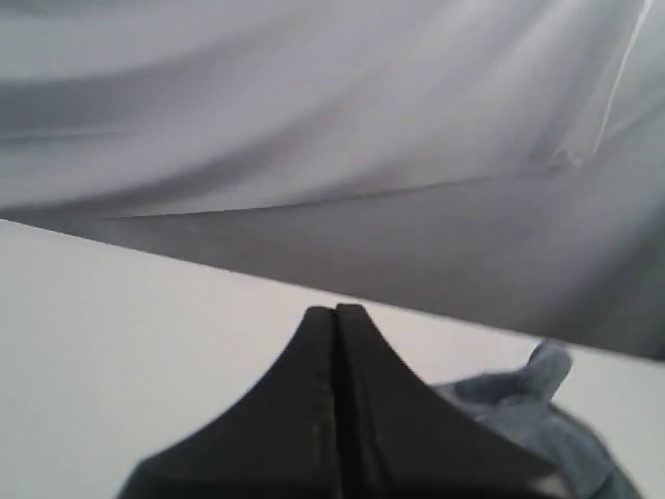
### Could you estimate how far the spot at pixel (213,101) is from the camera? Reply in plain English.
Looks like 101.6 centimeters.

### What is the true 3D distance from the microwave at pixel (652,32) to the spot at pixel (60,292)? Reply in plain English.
I can't see the microwave here.

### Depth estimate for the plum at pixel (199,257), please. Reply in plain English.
I don't see a plum.

### i need the depth for the spot at pixel (349,285)
Reply in plain English.
Close to 119.7 centimeters.

### Give a pixel on any towel, and its distance along the optical axis in cm.
(539,426), 47.9 centimeters

